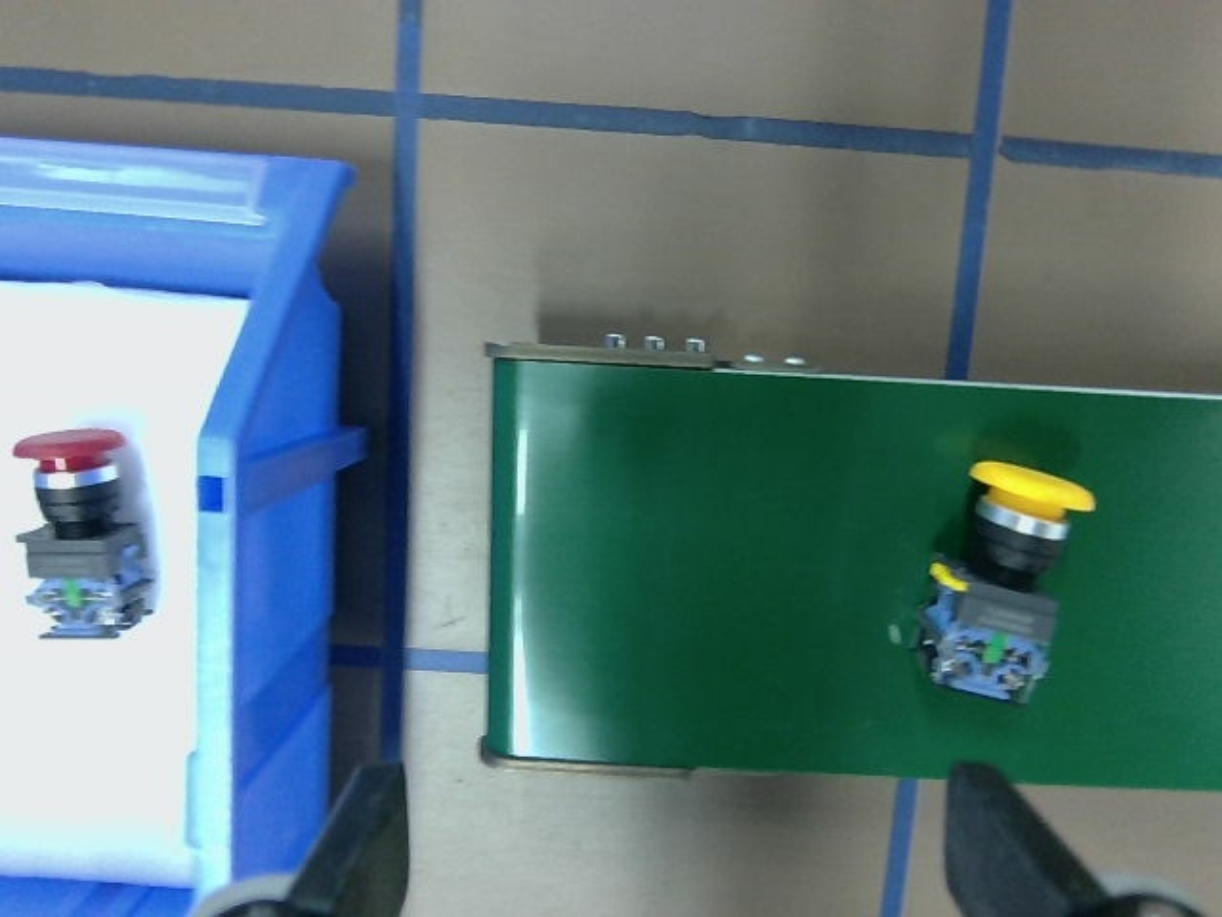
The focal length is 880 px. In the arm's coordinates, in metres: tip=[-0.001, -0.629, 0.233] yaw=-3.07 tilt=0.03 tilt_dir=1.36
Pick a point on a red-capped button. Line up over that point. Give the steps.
Red-capped button: pixel (65, 449)
Spot straight below the gripper: (653, 555)
Offset right in the picture ≈ -0.227 m
Offset up in the picture ≈ 0.039 m
Picture right, in the arm's axes = (cos(yaw), sin(yaw)) = (cos(-3.07), sin(-3.07)) = (-0.997, -0.072)
Picture up, in the arm's axes = (-sin(yaw), cos(yaw)) = (0.072, -0.997)
Move = offset right × picture right + offset up × picture up = -0.227 × (-0.997, -0.072) + 0.039 × (0.072, -0.997) = (0.229, -0.023) m
Target = tip + move = (-0.001, -0.629) + (0.229, -0.023) = (0.228, -0.652) m
Distance to move = √(0.229² + (-0.023)²) = 0.230 m
Lined up before moving (within 0.02 m)? 0.230 ≥ 0.02, so no
